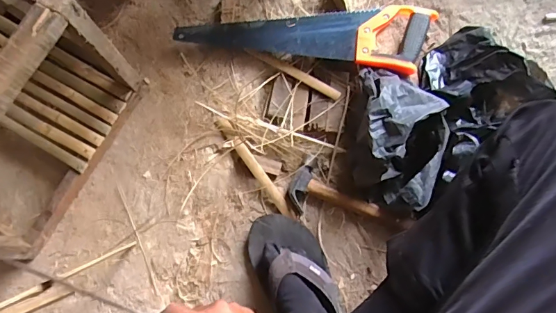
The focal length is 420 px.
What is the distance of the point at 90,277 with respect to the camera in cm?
64.8

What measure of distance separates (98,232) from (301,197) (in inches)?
12.86

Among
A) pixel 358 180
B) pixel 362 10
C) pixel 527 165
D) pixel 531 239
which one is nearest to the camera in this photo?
pixel 531 239

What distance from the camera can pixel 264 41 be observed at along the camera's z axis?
715mm

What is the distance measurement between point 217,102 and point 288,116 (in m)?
0.120

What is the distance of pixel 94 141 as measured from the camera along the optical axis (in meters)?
0.657

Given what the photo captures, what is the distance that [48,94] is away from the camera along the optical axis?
67.2 cm

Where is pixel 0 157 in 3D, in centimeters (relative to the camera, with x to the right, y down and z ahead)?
(-45.5, 0.1, 69.2)

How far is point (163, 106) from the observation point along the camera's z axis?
2.310 ft

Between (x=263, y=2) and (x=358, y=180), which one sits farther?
(x=263, y=2)

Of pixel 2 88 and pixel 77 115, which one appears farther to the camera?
pixel 77 115

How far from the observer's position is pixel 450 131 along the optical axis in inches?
25.30

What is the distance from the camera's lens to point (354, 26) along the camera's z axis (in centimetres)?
70.9

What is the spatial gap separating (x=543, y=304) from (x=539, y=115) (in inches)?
8.10

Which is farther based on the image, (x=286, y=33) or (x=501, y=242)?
(x=286, y=33)

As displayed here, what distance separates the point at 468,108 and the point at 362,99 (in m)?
0.163

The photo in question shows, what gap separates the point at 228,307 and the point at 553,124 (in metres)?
0.394

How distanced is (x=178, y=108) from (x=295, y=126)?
198mm

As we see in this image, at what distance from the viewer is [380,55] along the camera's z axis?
0.708 meters

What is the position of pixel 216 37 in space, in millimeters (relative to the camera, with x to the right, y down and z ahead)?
(-106, -205, 719)

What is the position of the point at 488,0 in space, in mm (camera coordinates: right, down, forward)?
(393, -291, 779)

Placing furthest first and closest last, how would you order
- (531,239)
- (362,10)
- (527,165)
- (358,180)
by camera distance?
(362,10) > (358,180) > (527,165) > (531,239)

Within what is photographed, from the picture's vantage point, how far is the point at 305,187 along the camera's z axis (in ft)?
2.262
